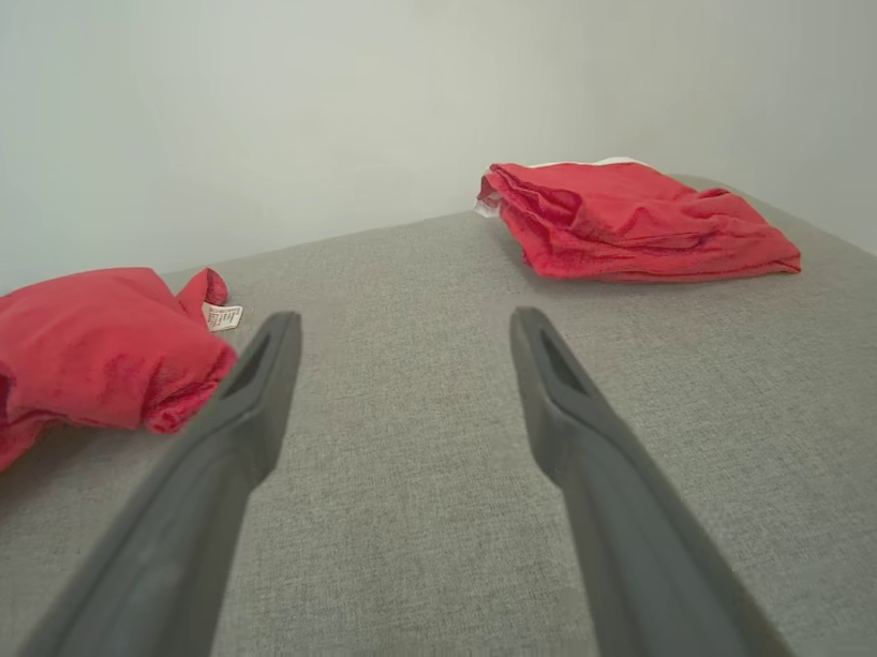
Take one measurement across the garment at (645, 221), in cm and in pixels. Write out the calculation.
True span ≈ 16.3 cm
Edge pixels: (505, 221), (767, 221)
Span in the image = 767 − 505 = 262 px
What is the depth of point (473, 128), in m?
0.615
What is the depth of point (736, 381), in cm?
24.9
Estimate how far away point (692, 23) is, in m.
0.588
